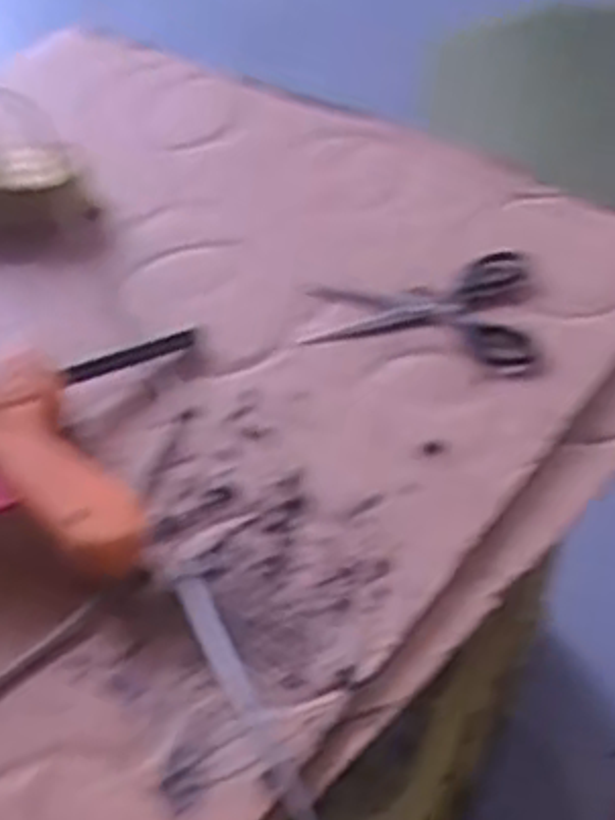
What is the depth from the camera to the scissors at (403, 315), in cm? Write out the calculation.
Edge pixels: (303, 335), (536, 370)
Real size parallel to the image plane ≈ 14.2 cm
Size in the image = √((536 - 303)² + (370 - 335)²) = 236 px
Focal length ≈ 1140 px
Depth = focal length × real size / size in the image = 1140 × 14.2 / 236 = 68.6 cm
